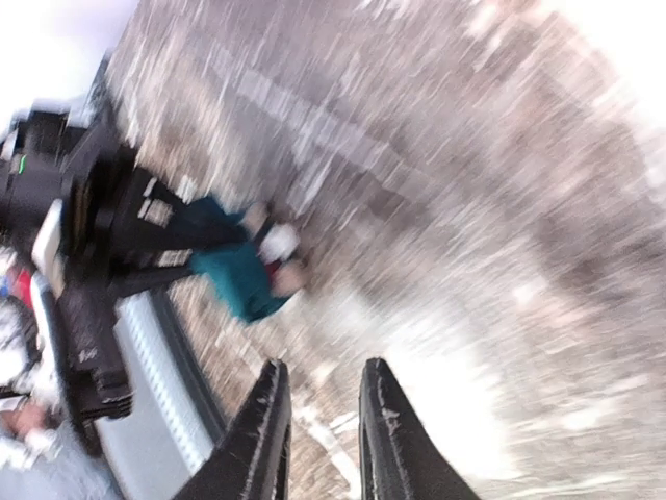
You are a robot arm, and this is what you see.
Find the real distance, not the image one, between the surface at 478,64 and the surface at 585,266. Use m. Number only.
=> 0.109
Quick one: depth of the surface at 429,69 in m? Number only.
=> 0.166
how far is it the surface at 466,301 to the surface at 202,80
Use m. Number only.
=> 0.287
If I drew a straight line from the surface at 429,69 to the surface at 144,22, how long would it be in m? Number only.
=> 0.447
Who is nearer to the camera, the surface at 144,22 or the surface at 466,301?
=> surface at 466,301
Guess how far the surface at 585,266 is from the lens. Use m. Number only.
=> 0.127
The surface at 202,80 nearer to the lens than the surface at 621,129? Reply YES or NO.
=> NO.
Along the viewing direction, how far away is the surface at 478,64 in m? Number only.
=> 0.150
